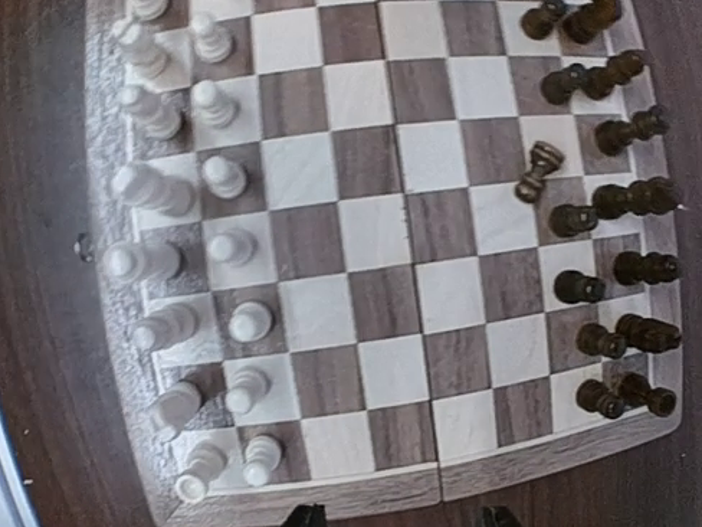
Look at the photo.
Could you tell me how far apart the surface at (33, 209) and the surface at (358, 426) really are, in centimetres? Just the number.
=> 20.1
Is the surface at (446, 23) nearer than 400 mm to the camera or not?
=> yep
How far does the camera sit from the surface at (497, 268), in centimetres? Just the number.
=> 21.0
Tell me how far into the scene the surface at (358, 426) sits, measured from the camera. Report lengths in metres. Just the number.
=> 0.209
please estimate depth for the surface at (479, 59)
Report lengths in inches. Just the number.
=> 8.2
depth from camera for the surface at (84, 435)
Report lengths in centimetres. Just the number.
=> 22.7
